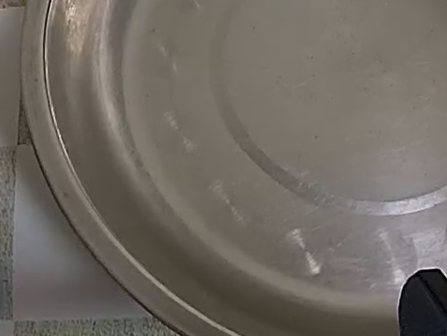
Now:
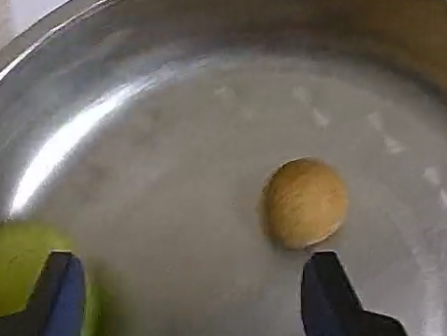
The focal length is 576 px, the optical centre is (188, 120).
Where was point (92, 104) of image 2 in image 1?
out of view
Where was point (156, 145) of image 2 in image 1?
out of view
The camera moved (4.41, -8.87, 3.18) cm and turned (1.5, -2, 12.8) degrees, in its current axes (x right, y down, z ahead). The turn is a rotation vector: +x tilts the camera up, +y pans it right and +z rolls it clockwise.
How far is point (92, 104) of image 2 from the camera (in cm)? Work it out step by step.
Same point in image 1: out of view, so can't triangulate
Depth by eye ≈ 20.3 cm
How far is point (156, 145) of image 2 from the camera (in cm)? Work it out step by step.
Same point in image 1: out of view, so can't triangulate
Depth by eye ≈ 20.0 cm
